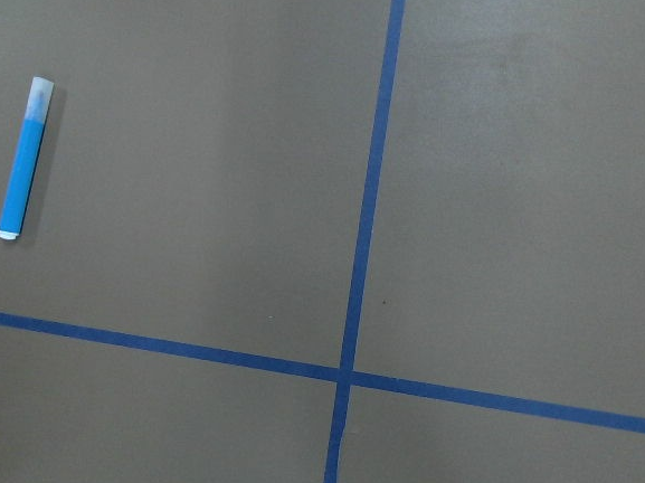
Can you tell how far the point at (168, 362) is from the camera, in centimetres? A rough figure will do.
39

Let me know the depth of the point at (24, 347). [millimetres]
409

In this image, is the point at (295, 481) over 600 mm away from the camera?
No

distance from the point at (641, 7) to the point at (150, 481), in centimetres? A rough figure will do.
50

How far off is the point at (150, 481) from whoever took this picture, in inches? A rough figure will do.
15

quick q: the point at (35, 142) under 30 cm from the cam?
No

